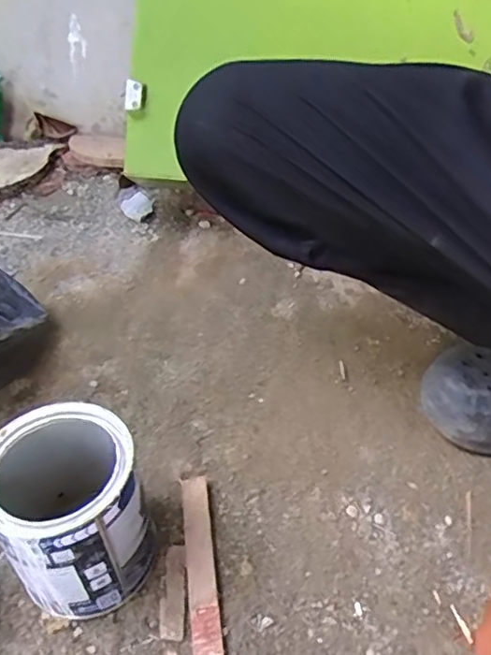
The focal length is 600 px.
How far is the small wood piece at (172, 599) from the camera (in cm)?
47.8
